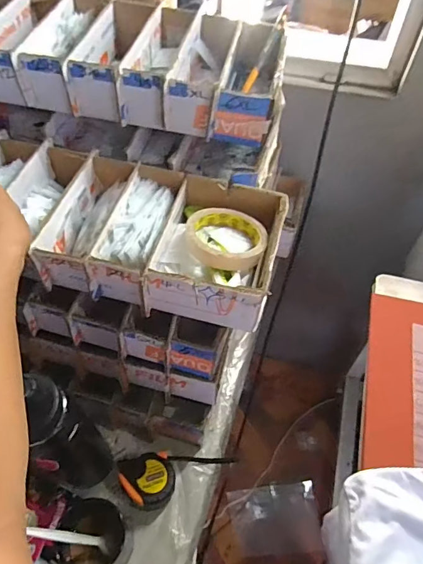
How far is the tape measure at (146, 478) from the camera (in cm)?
61.7
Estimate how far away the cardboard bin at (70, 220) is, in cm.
54.1
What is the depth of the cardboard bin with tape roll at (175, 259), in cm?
51.8
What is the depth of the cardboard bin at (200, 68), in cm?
56.7
